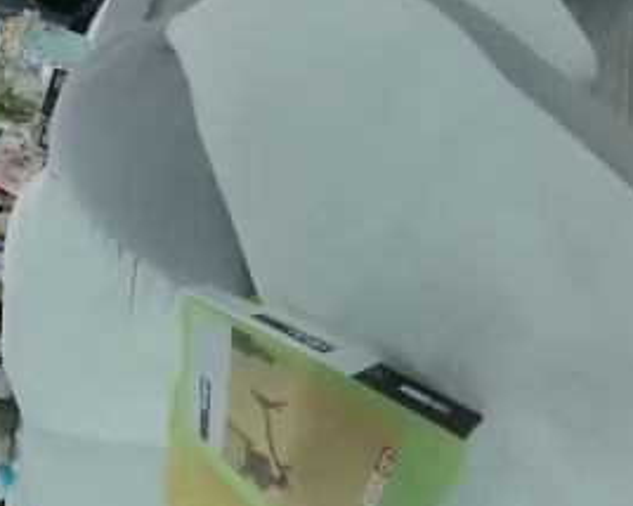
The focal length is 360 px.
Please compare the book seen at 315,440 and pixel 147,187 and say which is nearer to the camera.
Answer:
I'd say the book seen at 315,440.
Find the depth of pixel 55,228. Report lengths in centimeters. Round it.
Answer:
Estimated at 41 cm.
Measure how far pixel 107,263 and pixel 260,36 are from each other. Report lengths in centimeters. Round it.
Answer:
~33 cm
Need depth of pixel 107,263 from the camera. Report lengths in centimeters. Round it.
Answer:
It's 41 cm away.
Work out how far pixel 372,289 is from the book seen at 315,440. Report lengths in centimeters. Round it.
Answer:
I get 10 cm.
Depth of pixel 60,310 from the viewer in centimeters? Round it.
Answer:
I'd estimate 43 cm.
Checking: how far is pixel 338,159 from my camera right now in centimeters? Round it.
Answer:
22 cm from the camera.
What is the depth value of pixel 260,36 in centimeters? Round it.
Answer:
Close to 23 cm.
